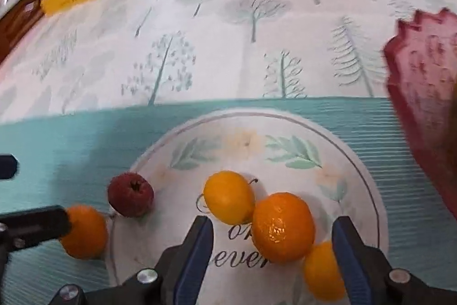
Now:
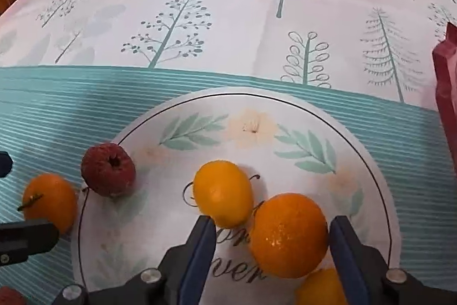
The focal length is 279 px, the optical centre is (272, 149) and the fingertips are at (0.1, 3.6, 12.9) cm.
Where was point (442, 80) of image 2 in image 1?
[393, 72]
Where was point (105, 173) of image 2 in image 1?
[129, 196]
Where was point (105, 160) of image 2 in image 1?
[127, 186]
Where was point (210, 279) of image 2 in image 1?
[226, 270]
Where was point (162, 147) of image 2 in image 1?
[173, 170]
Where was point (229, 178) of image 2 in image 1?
[232, 184]
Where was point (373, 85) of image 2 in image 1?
[344, 86]
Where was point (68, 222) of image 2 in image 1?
[101, 242]
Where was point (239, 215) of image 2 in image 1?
[245, 213]
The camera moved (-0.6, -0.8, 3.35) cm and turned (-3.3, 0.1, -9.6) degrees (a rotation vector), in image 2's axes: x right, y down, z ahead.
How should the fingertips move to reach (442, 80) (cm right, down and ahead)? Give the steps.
In image 1: (393, 72)
Lens distortion: too large to triangulate
Estimated depth ~ 12.6 cm
Right of the camera ~ 9.1 cm
Down from the camera ~ -3.7 cm
Offset = (right, down, depth) - fingertips = (9.1, -3.7, 12.6) - (0.1, 3.6, 12.9) = (9.0, -7.3, -0.3) cm
Between the fingers? no
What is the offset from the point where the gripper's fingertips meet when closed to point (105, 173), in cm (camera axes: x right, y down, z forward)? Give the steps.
In image 1: (129, 196)
Lens distortion: too large to triangulate
Estimated depth ~ 13.6 cm
Right of the camera ~ -9.4 cm
Down from the camera ~ 1.3 cm
Offset = (right, down, depth) - fingertips = (-9.4, 1.3, 13.6) - (0.1, 3.6, 12.9) = (-9.5, -2.3, 0.7) cm
Between the fingers? no
